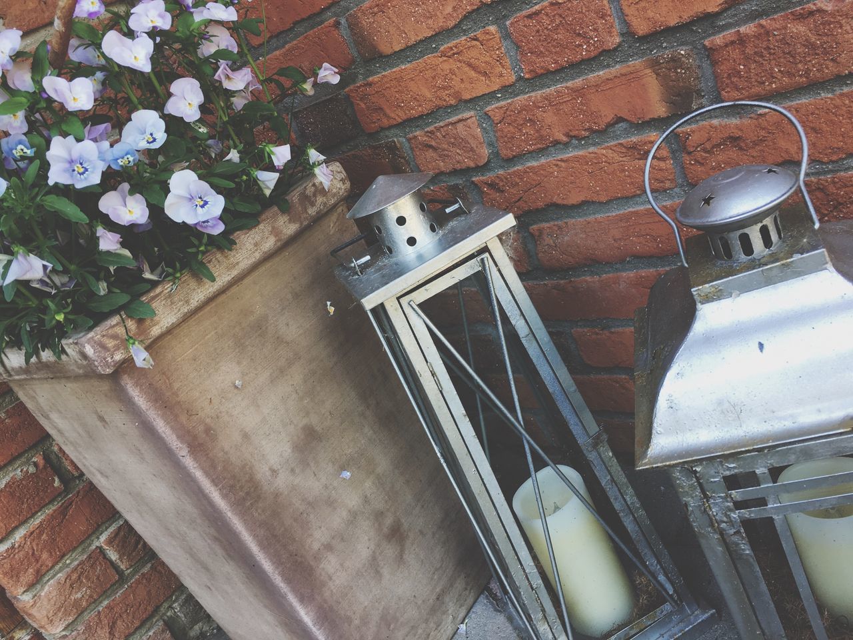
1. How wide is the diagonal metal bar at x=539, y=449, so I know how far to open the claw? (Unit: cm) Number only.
0.5
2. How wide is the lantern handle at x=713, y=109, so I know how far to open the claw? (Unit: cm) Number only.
13.0
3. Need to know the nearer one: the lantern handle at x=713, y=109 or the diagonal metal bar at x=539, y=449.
lantern handle
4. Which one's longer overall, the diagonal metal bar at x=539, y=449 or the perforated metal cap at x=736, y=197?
diagonal metal bar
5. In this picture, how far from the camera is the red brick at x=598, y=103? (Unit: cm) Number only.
104.2
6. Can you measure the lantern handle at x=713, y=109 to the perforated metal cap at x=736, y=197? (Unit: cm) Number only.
8.4
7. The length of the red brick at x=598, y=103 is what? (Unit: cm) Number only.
20.8
